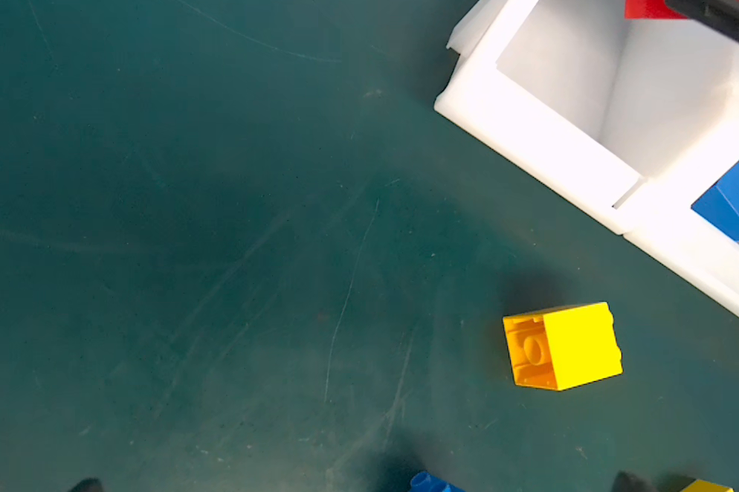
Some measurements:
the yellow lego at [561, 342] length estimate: 49 mm
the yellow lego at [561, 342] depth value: 225 mm
